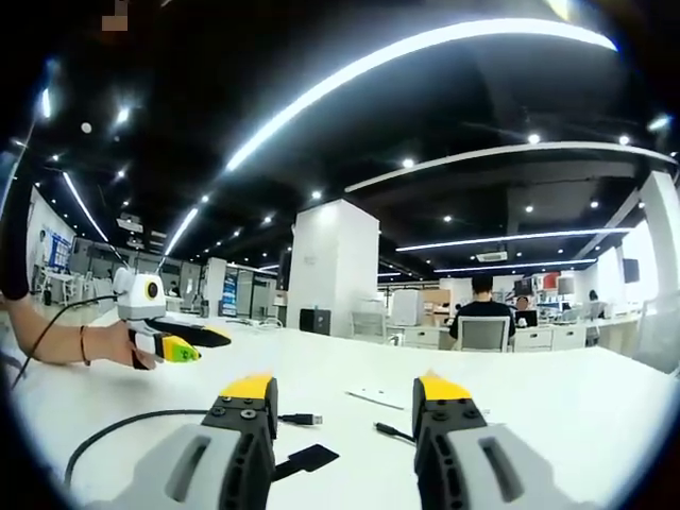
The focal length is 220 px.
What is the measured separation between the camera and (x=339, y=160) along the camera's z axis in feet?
8.804

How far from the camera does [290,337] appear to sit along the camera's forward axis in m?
1.035

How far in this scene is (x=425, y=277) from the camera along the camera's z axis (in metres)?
5.211

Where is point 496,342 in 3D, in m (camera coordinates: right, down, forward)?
(1.185, 0.558, 1.375)

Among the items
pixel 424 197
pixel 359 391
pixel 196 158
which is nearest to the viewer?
pixel 359 391

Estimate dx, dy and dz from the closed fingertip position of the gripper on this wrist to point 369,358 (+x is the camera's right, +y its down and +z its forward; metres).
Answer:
(0.073, 0.232, 0.562)

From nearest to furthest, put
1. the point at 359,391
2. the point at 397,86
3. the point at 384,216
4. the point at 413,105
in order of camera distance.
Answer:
the point at 359,391, the point at 397,86, the point at 413,105, the point at 384,216

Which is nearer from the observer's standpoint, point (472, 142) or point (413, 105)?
point (413, 105)

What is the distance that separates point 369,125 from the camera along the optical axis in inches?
81.69

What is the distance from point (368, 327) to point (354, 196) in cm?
204.5

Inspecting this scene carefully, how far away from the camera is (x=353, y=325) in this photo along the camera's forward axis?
8.705ft

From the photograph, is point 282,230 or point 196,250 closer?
point 282,230

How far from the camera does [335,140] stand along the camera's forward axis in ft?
7.662

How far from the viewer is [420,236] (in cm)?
462.5

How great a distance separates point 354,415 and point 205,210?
4.738 m

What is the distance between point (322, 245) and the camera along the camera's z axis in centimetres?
314.5

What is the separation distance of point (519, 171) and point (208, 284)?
7.062 metres

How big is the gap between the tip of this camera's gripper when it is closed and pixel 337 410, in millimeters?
229

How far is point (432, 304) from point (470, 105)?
2.370m

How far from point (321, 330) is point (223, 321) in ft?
5.124

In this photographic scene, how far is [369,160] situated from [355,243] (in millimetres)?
1208

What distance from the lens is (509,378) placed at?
0.363m

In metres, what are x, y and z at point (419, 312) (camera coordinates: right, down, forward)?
(0.825, 0.462, 2.321)

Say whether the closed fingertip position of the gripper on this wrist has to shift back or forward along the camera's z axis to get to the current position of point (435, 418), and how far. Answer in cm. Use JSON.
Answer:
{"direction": "back", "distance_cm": 6.2}

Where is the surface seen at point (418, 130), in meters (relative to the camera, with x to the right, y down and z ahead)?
(0.824, -1.554, 2.025)

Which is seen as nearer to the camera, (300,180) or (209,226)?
(300,180)

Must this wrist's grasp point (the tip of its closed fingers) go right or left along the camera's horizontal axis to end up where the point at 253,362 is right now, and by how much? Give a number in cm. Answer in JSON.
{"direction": "left", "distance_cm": 24.3}
